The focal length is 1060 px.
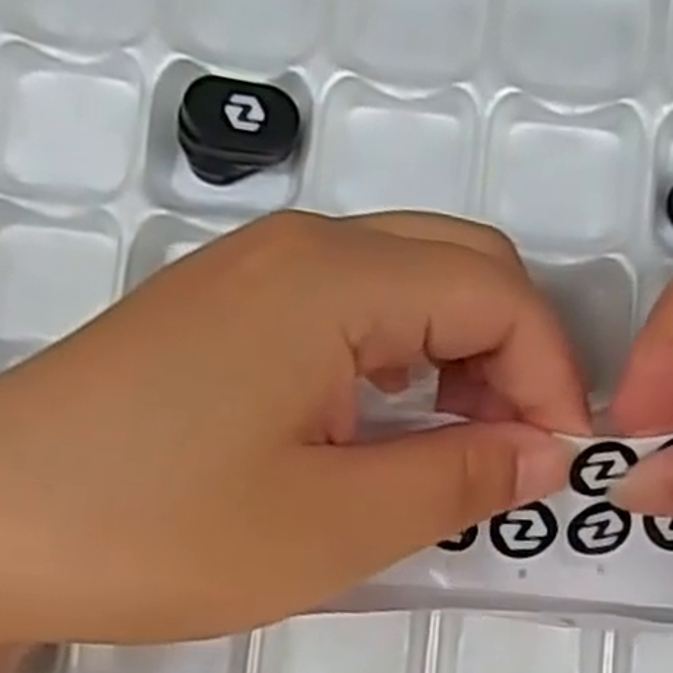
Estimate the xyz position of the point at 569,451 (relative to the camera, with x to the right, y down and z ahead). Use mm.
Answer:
(45, 22, 201)

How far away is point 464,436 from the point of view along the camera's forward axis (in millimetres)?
195

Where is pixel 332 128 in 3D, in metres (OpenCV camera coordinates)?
(0.000, -0.056, 0.293)

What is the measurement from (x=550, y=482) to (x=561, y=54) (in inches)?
5.41

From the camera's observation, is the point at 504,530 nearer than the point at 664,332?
No

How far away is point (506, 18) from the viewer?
0.29m

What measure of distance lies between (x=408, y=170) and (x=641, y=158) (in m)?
0.06

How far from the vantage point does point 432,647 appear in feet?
0.86

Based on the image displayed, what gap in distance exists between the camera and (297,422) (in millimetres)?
175

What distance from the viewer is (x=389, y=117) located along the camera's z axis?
11.62 inches

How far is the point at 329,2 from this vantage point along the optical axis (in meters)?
0.30

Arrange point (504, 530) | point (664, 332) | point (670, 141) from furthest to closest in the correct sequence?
point (670, 141), point (504, 530), point (664, 332)

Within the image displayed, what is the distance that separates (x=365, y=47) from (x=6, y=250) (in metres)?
0.11

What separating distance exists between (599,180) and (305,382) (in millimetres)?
148

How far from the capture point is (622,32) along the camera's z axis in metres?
0.29

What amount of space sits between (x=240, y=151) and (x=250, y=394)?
12.1 cm

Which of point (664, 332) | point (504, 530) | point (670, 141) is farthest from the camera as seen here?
point (670, 141)

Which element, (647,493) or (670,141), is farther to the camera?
(670,141)

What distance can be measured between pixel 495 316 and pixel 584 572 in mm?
63

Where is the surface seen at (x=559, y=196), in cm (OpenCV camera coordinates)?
(6.3, -3.9, 29.5)

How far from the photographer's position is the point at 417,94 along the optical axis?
0.951 feet

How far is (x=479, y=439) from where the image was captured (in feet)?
0.64
